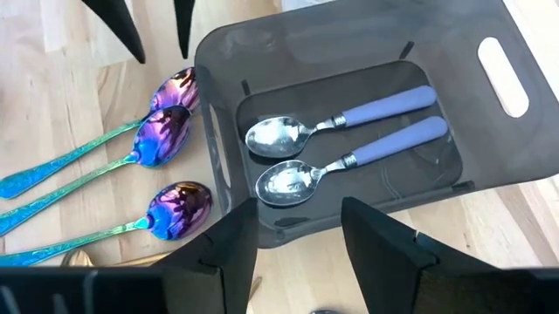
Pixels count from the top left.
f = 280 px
Query: To give the teal handle at (18, 182) more sideways clearance from the iridescent purple spoon at (181, 204), which way should the teal handle at (18, 182) be slid in the image, right or left? Answer in JSON.
Result: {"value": "left"}
Query: A vertical partition drawn in the image halfway between the iridescent purple spoon at (181, 204) and the teal handle at (18, 182) splits the picture in two. Which part holds the teal handle at (18, 182): right or left? Answer in JSON.
Result: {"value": "left"}
